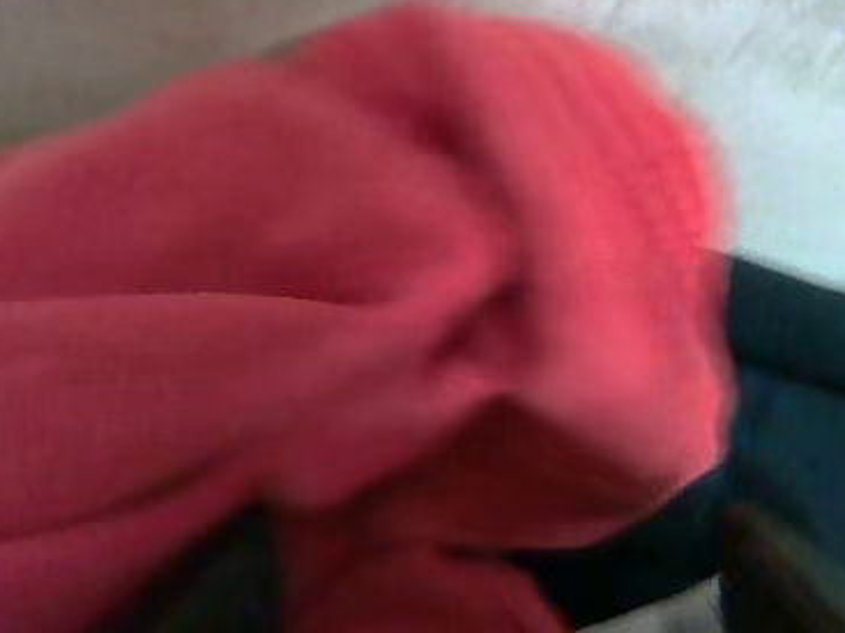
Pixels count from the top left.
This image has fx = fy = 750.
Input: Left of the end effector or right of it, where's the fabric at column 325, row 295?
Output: left
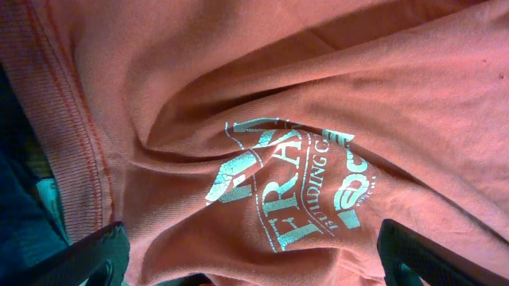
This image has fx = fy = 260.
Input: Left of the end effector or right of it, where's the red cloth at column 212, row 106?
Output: left
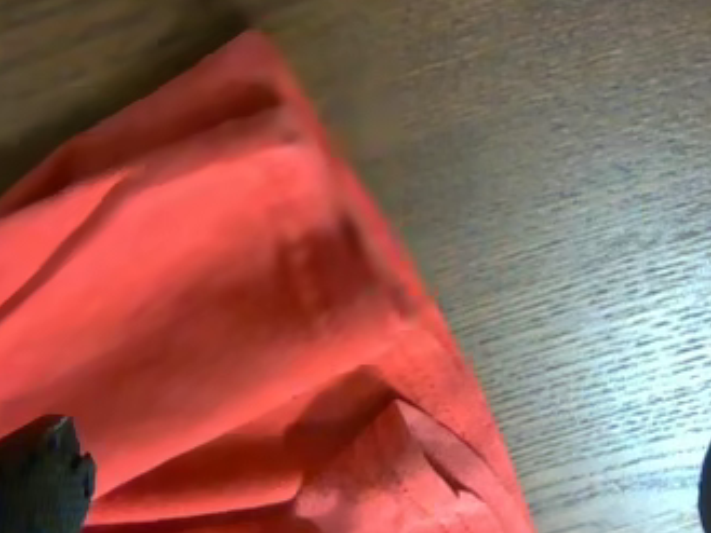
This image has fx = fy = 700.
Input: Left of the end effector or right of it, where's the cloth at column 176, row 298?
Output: left
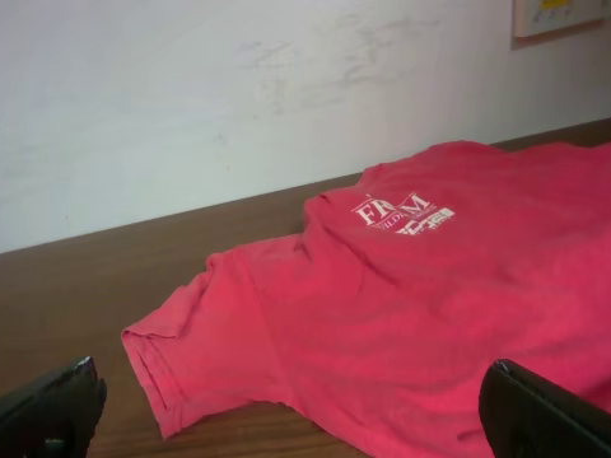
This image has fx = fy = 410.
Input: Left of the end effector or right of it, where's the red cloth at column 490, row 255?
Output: right
